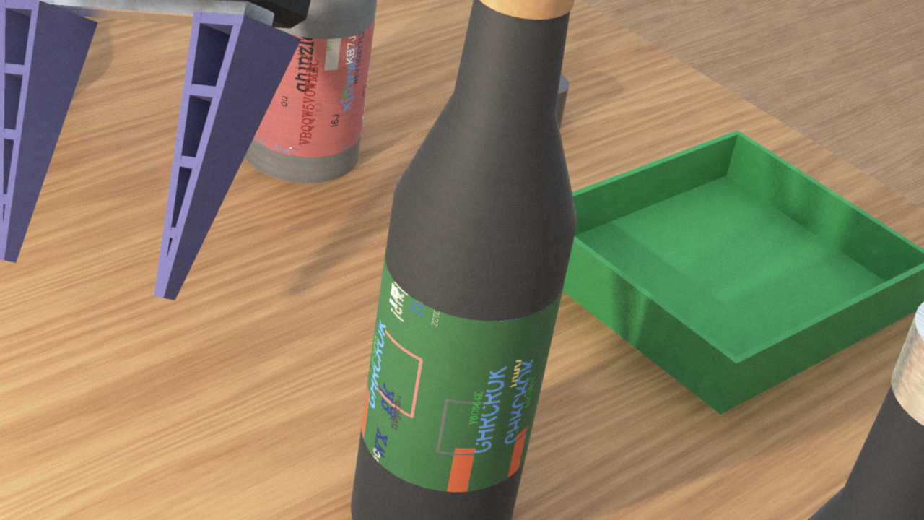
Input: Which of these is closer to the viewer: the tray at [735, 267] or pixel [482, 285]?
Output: pixel [482, 285]
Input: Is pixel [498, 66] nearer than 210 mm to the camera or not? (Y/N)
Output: N
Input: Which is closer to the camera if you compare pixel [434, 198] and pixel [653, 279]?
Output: pixel [434, 198]
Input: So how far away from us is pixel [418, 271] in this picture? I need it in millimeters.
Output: 502
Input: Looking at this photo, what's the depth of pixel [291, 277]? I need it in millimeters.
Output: 699
